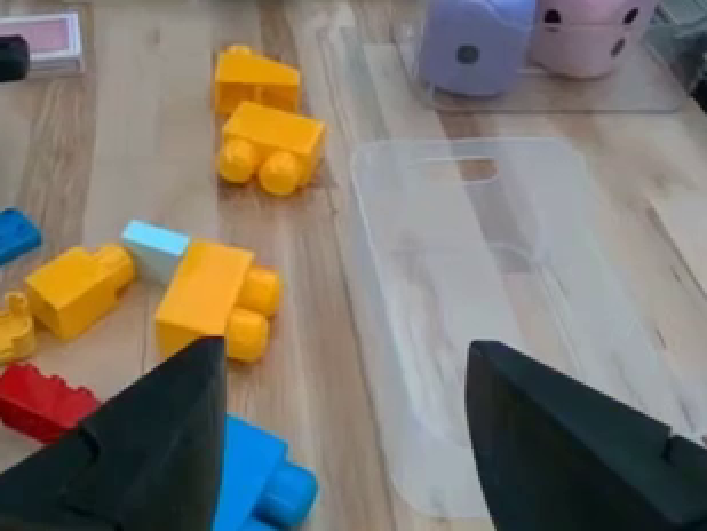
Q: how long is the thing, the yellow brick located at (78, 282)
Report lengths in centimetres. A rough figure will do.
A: 6cm
